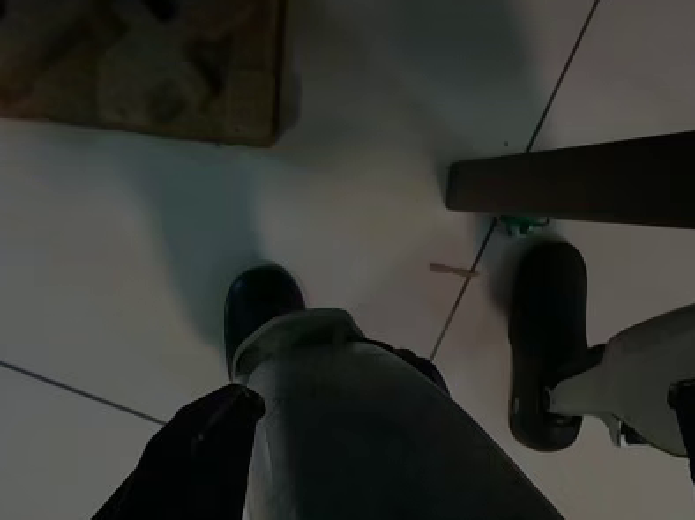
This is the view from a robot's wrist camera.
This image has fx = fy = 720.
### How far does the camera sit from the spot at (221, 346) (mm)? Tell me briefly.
Roughly 585 millimetres from the viewpoint.

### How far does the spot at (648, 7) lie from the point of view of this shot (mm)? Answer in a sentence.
I'd say 612 millimetres.

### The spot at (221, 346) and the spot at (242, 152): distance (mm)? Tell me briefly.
About 155 millimetres.

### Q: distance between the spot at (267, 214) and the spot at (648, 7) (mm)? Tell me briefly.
Close to 369 millimetres.

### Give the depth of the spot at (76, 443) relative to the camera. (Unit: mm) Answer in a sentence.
Its depth is about 578 millimetres.

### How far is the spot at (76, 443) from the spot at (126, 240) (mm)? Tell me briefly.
Close to 168 millimetres.

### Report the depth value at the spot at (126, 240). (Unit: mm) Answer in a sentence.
That's 570 millimetres.

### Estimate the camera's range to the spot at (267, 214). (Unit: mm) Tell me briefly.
580 millimetres from the camera.

